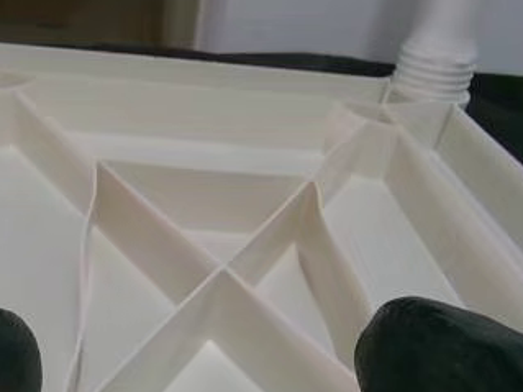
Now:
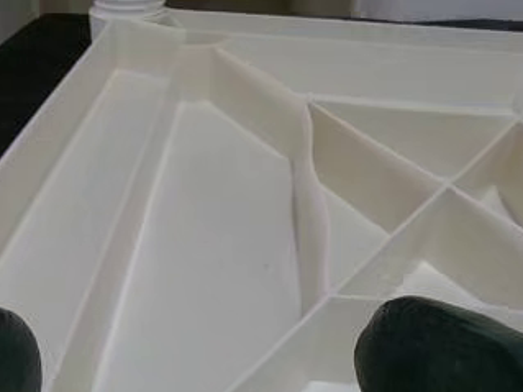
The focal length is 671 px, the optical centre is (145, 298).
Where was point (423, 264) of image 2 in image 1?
[208, 344]
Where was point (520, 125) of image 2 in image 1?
[311, 186]
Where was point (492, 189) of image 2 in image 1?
[291, 249]
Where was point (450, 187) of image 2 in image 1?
[225, 269]
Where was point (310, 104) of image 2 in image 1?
[100, 164]
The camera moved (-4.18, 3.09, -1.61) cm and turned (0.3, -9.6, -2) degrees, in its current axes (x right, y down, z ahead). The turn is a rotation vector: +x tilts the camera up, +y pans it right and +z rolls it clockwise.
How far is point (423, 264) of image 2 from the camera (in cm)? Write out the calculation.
Match in image 1: (208, 344)
Lens distortion: small
Corrected for the turn = (208, 344) rotated by (-0.3, 9.6, 2) degrees = (323, 353)
Shift in x = 323 − 423 = -100 px
Pixels from centre = 323 − 145 = 178 px
Depth = (focal length × move right − pixels from centre × move ahead) / shift = (671 × (-4.18) − 178 × (-1.61)) / (-100) = (-2804.78 − (-286.58)) / (-100) = -2518.2 / (-100) = 25.2 cm
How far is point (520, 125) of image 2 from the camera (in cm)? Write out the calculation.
Match in image 1: (311, 186)
Lens distortion: small
Corrected for the turn = (311, 186) rotated by (-0.3, 9.6, 2) degrees = (441, 191)
Shift in x = 441 − 520 = -79 px
Pixels from centre = 441 − 145 = 296 px
Depth = (focal length × move right − pixels from centre × move ahead) / shift = (671 × (-4.18) − 296 × (-1.61)) / (-79) = (-2804.78 − (-476.56)) / (-79) = -2328.22 / (-79) = 29.5 cm
